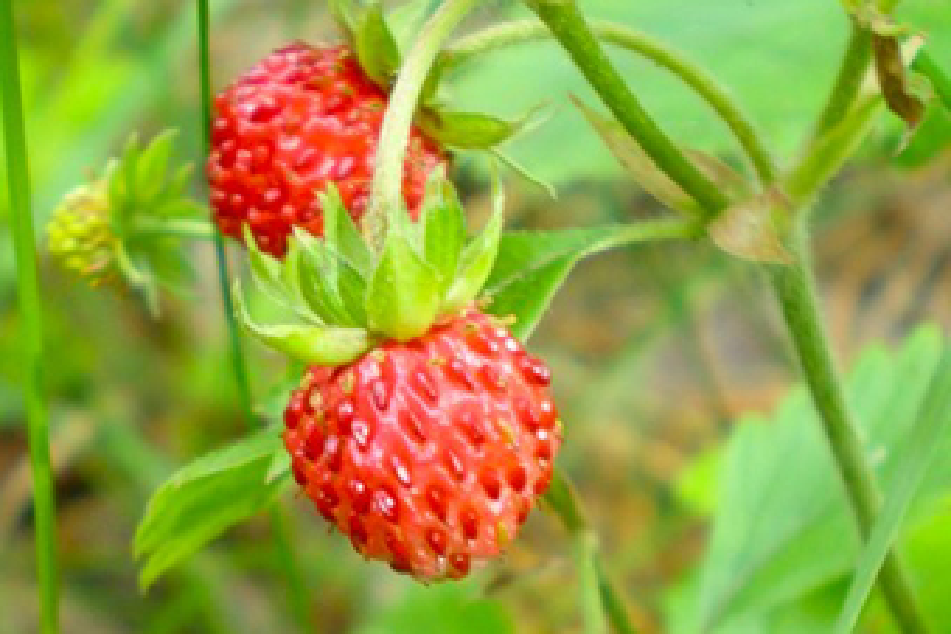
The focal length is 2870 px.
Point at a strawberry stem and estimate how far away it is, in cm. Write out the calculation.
Position in the image: (649, 54)
Endpoints: (475, 32), (775, 161)
Apparent size = √((775 − 475)² + (161 − 32)²) = 327 px
Physical size ≈ 1.7 cm
Distance from the camera = focal length × physical size / apparent size = 2870 × 1.7 / 327 = 14.9 cm
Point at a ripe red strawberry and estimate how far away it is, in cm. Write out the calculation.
Position in the image: (427, 444)
Endpoints: (307, 492), (551, 399)
Apparent size = √((551 − 307)² + (492 − 399)²) = 261 px
Physical size ≈ 1.2 cm
Distance from the camera = focal length × physical size / apparent size = 2870 × 1.2 / 261 = 13.2 cm
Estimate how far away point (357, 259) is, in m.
0.135
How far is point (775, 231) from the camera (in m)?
0.148
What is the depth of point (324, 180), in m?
0.141
